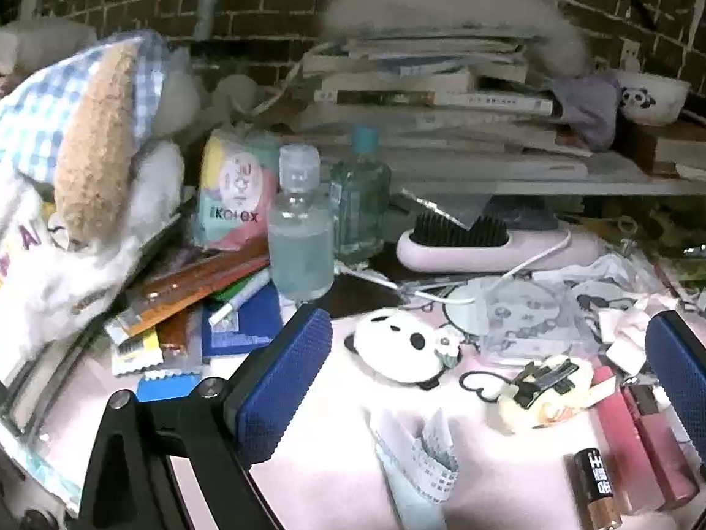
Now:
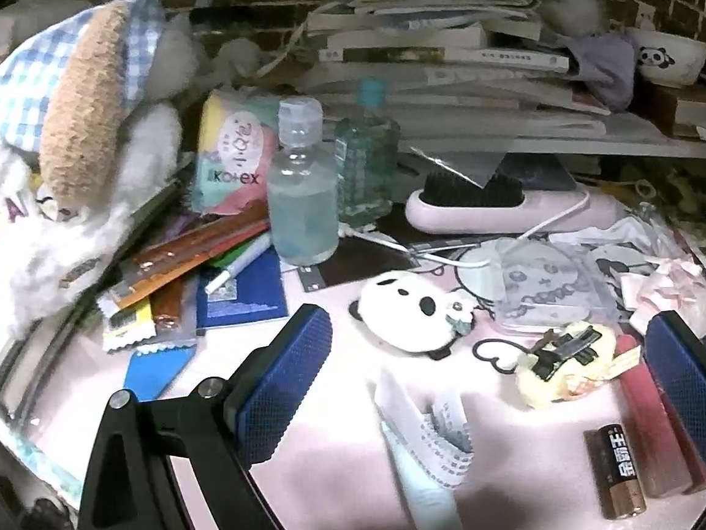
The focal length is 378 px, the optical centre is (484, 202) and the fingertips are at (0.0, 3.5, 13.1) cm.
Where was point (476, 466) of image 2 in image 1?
[461, 483]
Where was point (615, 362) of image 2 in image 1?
[592, 391]
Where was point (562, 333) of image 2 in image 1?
[542, 365]
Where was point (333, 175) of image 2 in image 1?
[329, 217]
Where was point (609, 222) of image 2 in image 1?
[590, 260]
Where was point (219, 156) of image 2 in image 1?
[220, 194]
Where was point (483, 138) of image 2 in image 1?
[470, 180]
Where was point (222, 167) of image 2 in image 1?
[223, 204]
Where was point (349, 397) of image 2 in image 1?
[346, 422]
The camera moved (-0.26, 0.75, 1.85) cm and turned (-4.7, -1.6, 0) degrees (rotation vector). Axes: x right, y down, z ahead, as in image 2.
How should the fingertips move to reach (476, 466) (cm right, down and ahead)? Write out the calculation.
Match in image 1: (461, 483)
Lens distortion: too large to triangulate
Estimated depth ~ 13.5 cm
Right of the camera ~ -0.3 cm
Down from the camera ~ 11.5 cm
Offset = (right, down, depth) - fingertips = (-0.3, 11.5, 13.5) - (0.0, 3.5, 13.1) = (-0.3, 8.0, 0.4) cm
Would the fingertips close on that exact spot? no
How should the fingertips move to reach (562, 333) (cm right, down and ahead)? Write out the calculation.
Match in image 1: (542, 365)
Lens distortion: small
With the camera's turn undone = (542, 365) rotated by (4.7, 1.6, 0) degrees = (551, 330)
Parallax in x = 551 - 562 = -11 px
Pixels from centre = 551 - 484 = 67 px
Depth = (focal length * move right - pixels from centre * move ahead) / parallax = (378 * (-0.26) - 67 * 1.85) / (-11) = (-98.28 - 123.95) / (-11) = -222.23 / (-11) = 20.2 cm
Right of the camera ~ 4.5 cm
Down from the camera ~ 7.4 cm
Offset = (right, down, depth) - fingertips = (4.5, 7.4, 20.2) - (0.0, 3.5, 13.1) = (4.5, 3.9, 7.1) cm
Would the fingertips close on that exact spot? no
